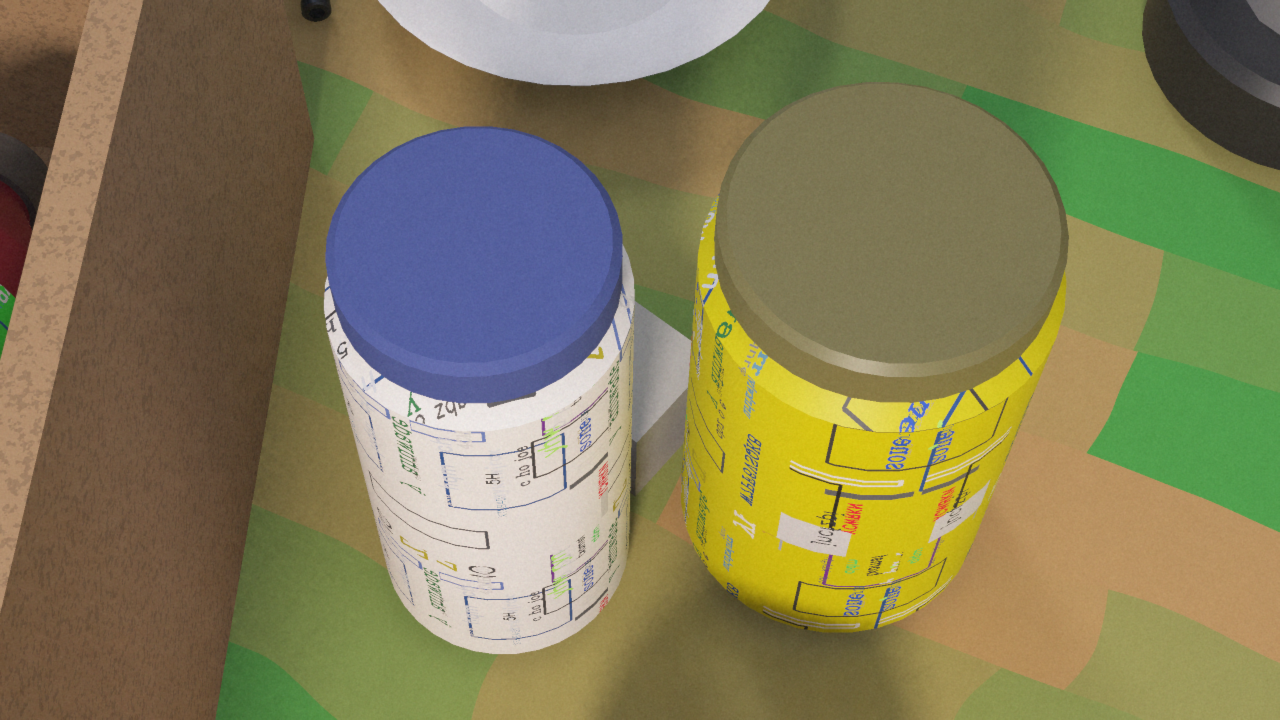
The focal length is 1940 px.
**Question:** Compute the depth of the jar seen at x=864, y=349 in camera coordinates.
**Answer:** 0.390 m

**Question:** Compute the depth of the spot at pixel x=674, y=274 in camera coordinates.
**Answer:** 0.563 m

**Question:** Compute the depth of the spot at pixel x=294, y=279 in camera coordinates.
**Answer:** 0.560 m

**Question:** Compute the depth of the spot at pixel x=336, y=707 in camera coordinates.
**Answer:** 0.498 m

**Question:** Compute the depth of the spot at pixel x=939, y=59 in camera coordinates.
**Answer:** 0.603 m

